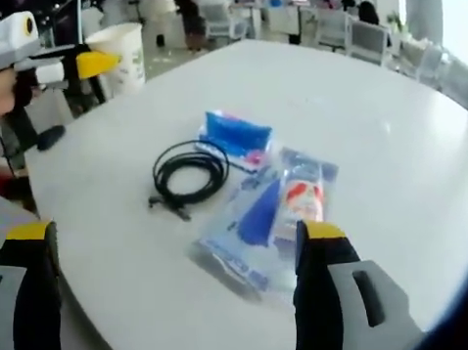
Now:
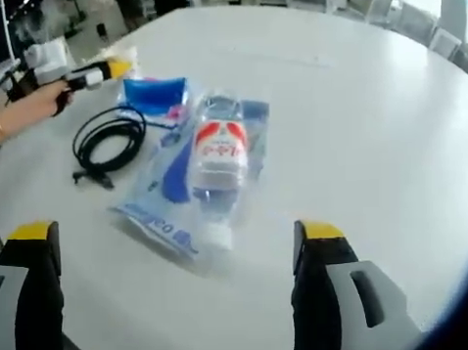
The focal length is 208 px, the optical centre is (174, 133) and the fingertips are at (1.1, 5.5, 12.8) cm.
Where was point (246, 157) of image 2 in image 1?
[322, 217]
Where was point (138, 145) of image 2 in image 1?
[219, 183]
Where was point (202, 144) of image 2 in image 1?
[292, 202]
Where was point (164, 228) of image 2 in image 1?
[242, 267]
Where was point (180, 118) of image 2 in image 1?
[260, 165]
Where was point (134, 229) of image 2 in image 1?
[214, 264]
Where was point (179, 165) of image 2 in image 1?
[257, 210]
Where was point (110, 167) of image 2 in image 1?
[189, 200]
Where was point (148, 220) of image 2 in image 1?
[228, 258]
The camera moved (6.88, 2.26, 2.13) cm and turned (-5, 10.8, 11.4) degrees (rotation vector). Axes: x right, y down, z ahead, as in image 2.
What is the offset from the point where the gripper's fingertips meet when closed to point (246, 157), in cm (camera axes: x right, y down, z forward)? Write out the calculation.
In image 1: (322, 217)
Lens distortion: too large to triangulate
Estimated depth ≈ 17.0 cm
Right of the camera ≈ 6.1 cm
Down from the camera ≈ 2.1 cm
From the fingertips = (right, down, depth) - fingertips = (6.1, 2.1, 17.0) - (1.1, 5.5, 12.8) = (5.0, -3.4, 4.2) cm
Between the fingers? no
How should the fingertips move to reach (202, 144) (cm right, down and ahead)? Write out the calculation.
In image 1: (292, 202)
Lens distortion: too large to triangulate
Estimated depth ≈ 17.9 cm
Right of the camera = (x - centre x) · depth / focal length = (202 - 174) · 17.9 / 208 = 2.4 cm
Down from the camera = (y - centre y) · depth / focal length = (144 - 133) · 17.9 / 208 = 0.9 cm
From the fingertips = (right, down, depth) - fingertips = (2.4, 0.9, 17.9) - (1.1, 5.5, 12.8) = (1.3, -4.6, 5.1) cm
Between the fingers? no
